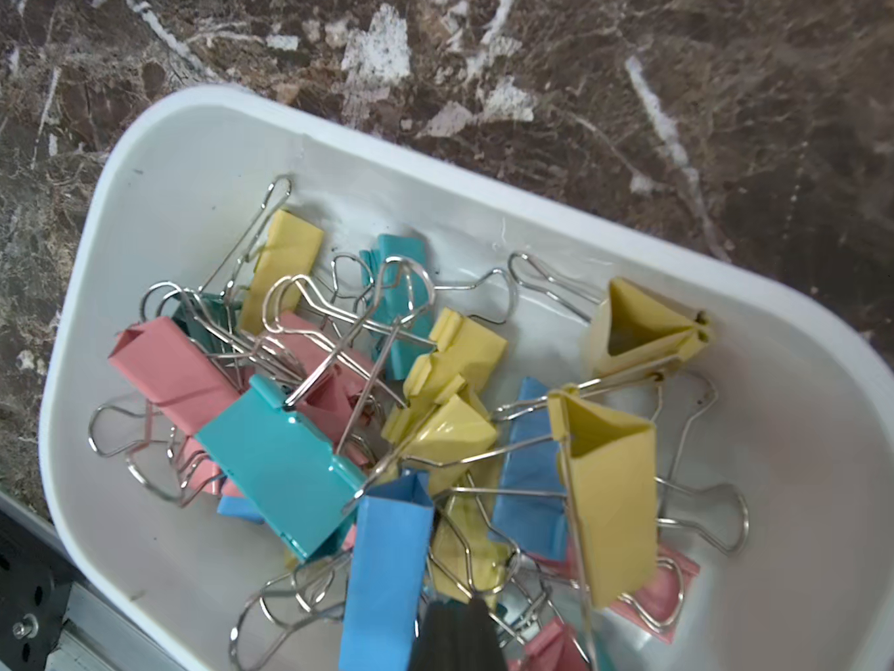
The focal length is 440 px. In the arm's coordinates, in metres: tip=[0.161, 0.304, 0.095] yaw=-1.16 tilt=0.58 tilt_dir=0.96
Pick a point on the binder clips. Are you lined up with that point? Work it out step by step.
Binder clips: pixel (272, 464)
Where the gripper would land: (502, 548)
Error right in the picture ≈ -0.061 m
Error up in the picture ≈ 0.027 m
Picture right, in the arm's axes = (cos(yaw), sin(yaw)) = (cos(-1.16), sin(-1.16)) = (0.399, -0.917)
Picture up, in the arm's axes = (-sin(yaw), cos(yaw)) = (0.917, 0.399)
Move = error right * picture right + error up * picture up = -0.061 * (0.399, -0.917) + 0.027 * (0.917, 0.399) = (0.000, 0.067) m
Goal = tip + move = (0.161, 0.304) + (0.000, 0.067) = (0.161, 0.371) m
Distance to move = sqrt(0.000^2 + 0.067^2) = 0.067 m
Lined up (within 0.02 m)? 0.067 >= 0.02, so no
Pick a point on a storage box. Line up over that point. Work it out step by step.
Storage box: pixel (177, 158)
Where the gripper would land: (502, 548)
Error right in the picture ≈ -0.110 m
Error up in the picture ≈ 0.122 m
Picture right, in the arm's axes = (cos(yaw), sin(yaw)) = (cos(-1.16), sin(-1.16)) = (0.399, -0.917)
Picture up, in the arm's axes = (-sin(yaw), cos(yaw)) = (0.917, 0.399)
Move = error right * picture right + error up * picture up = -0.110 * (0.399, -0.917) + 0.122 * (0.917, 0.399) = (0.068, 0.150) m
Goal = tip + move = (0.161, 0.304) + (0.068, 0.150) = (0.229, 0.454) m
Distance to move = sqrt(0.068^2 + 0.150^2) = 0.165 m
Lined up to begin with (within 0.02 m)? 0.165 >= 0.02, so no
